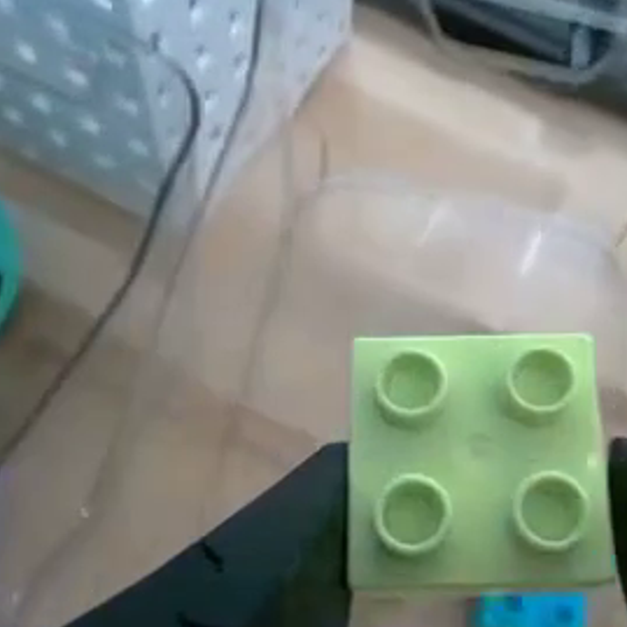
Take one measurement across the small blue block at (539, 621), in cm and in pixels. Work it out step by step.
Physical span ≈ 3.8 cm
Opposite edges: (467, 621), (586, 621)
Apparent span = 586 - 467 = 119 px
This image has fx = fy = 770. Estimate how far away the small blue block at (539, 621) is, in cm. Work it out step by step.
Distance = focal length · physical span / apparent span = 770 · 3.8 / 119 = 24.6 cm
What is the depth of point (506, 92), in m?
0.376
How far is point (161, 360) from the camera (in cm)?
28.7
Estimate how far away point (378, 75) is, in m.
0.369
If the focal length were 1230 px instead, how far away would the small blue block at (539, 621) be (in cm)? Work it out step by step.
Distance = focal length · physical span / apparent span = 1230 · 3.8 / 119 = 39.3 cm
